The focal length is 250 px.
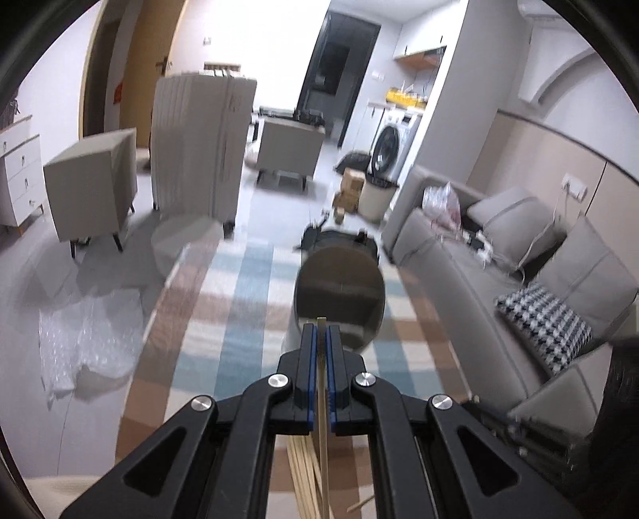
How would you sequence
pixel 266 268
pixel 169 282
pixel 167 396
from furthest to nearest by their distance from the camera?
pixel 266 268 → pixel 169 282 → pixel 167 396

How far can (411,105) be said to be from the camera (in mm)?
1644

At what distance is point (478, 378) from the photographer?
0.582m

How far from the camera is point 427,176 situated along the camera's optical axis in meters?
1.026

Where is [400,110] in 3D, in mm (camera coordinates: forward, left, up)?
(1641, -672, 1341)

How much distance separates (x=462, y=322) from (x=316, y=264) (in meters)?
0.657

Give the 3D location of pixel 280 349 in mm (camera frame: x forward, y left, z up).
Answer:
(363, 59, -119)

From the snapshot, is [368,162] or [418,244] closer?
[418,244]

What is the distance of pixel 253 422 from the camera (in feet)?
0.180

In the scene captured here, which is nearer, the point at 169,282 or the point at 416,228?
the point at 169,282

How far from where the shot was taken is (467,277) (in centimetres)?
73.5

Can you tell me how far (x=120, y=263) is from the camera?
0.784m

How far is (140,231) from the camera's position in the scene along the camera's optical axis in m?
0.960

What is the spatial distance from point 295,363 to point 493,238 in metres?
1.162

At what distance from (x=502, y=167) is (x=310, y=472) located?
188.7 cm

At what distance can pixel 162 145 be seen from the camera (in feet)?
2.665

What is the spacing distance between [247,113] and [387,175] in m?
1.317
